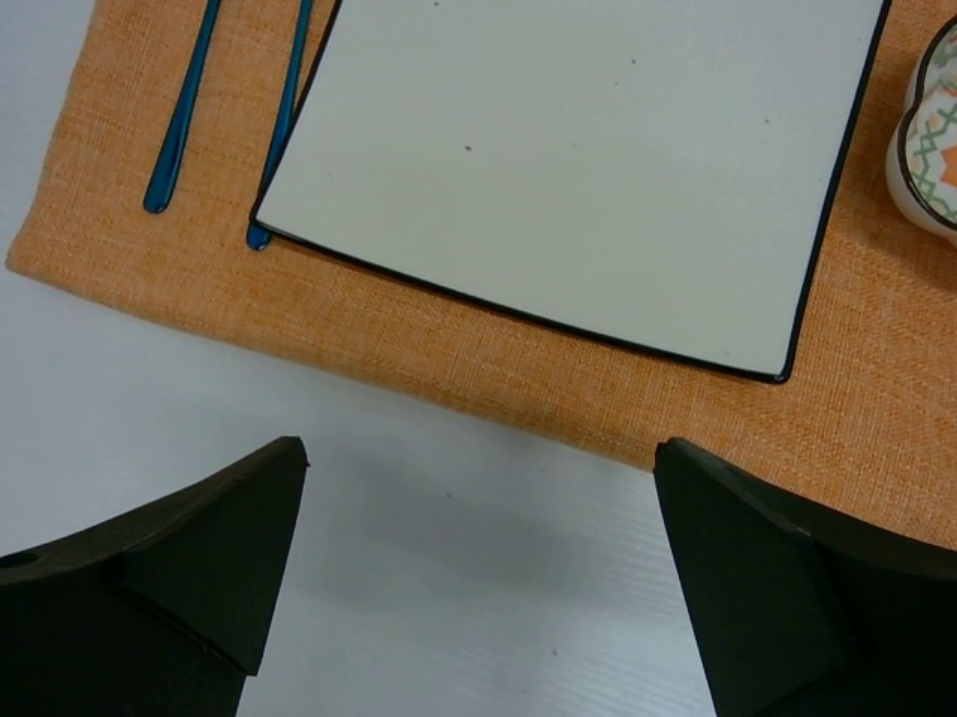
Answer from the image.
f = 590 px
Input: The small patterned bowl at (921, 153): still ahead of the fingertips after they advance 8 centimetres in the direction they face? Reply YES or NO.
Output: YES
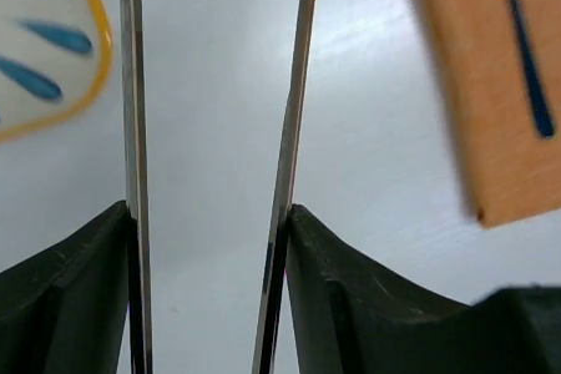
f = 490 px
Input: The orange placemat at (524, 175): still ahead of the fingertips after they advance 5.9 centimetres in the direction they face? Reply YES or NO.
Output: YES
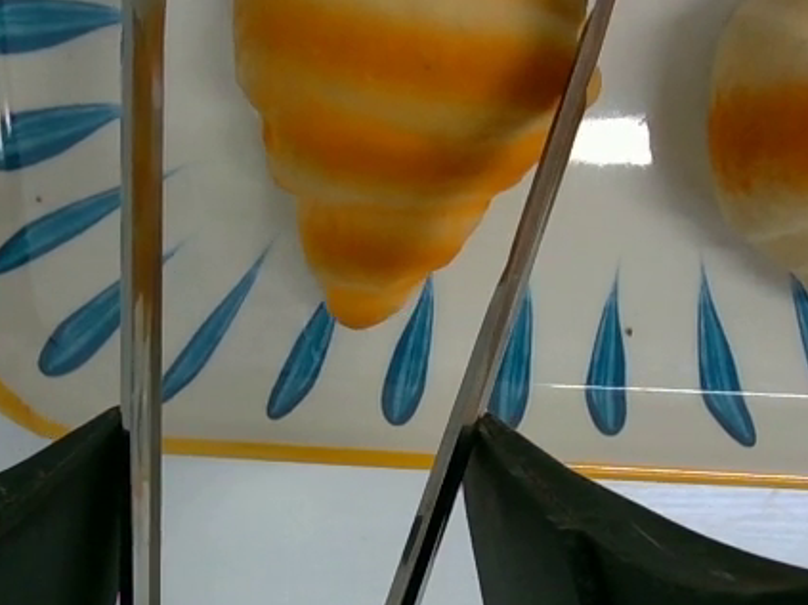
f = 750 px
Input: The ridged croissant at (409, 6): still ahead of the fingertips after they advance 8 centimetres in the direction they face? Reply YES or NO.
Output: NO
